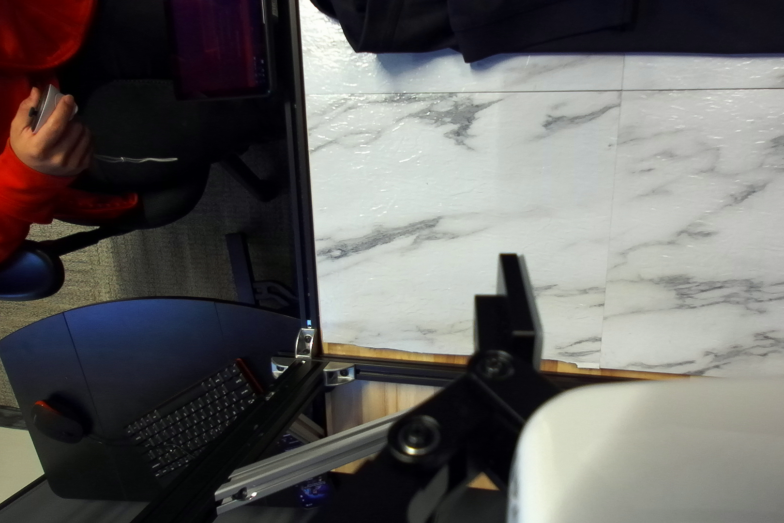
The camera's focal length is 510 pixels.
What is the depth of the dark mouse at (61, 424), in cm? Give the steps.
Real size ≈ 9.9 cm
Edge pixels: (31, 412), (84, 434)
Size in the image = √((84 - 31)² + (434 - 412)²) = 57 px
Distance from the camera = focal length · real size / size in the image = 510 · 9.9 / 57 = 88.6 cm
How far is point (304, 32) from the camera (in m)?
0.50
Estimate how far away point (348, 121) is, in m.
0.51
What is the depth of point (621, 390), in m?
0.08
